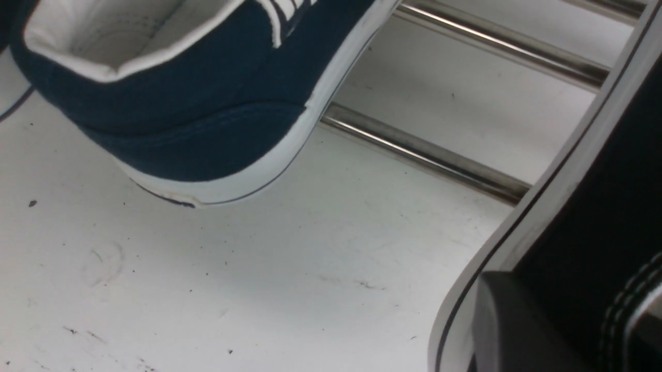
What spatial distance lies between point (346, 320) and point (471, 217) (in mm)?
86

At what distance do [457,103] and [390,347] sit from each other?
141 mm

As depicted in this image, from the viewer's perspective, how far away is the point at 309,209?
10.06 inches

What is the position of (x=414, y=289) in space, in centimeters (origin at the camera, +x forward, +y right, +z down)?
(24.2, 3.8, 4.9)

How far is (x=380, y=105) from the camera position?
10.72 inches

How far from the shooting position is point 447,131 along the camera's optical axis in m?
0.267

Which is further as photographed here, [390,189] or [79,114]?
[390,189]

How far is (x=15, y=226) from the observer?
0.844 feet

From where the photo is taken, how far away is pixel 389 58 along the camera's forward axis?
0.919 feet

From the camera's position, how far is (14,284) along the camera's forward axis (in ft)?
0.814

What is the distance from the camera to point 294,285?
0.801 feet

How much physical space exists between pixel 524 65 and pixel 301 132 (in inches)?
6.99

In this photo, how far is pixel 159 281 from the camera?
0.809 feet

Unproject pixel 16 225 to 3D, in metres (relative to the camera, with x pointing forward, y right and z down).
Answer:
(0.257, -0.177, 0.017)

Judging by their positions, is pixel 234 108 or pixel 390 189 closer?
pixel 234 108

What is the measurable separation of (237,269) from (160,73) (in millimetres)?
154

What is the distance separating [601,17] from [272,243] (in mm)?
232

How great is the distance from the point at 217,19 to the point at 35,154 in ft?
0.694

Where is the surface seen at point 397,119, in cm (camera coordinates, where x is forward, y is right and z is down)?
(27.0, 3.3, -4.4)

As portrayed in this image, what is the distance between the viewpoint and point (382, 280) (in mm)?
244

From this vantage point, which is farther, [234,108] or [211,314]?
[211,314]
